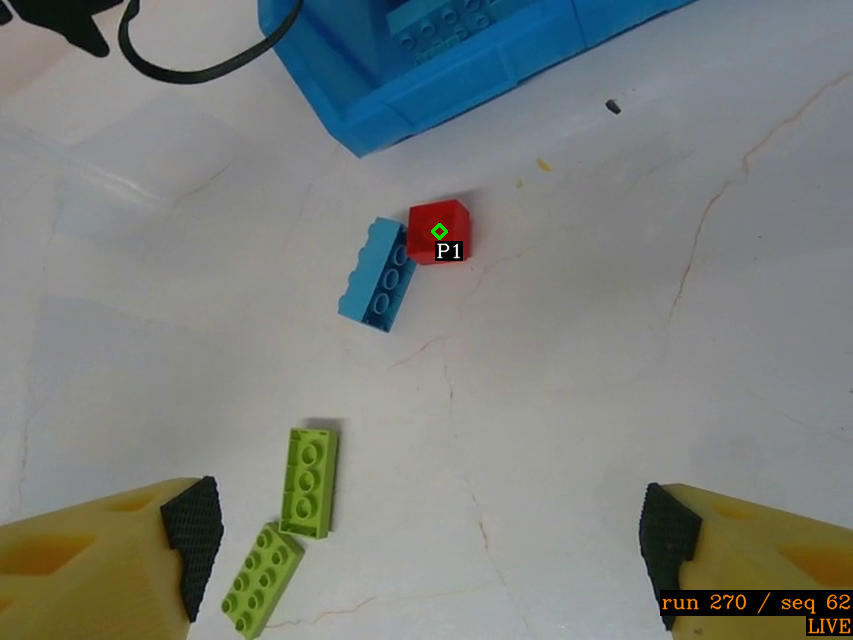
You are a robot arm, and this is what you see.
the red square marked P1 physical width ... 1.5 inches
